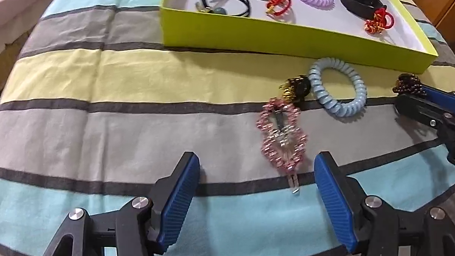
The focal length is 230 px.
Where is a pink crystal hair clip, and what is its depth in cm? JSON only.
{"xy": [283, 145], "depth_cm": 14.0}
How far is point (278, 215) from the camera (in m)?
0.115
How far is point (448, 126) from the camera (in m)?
0.118
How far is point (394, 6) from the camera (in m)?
0.269
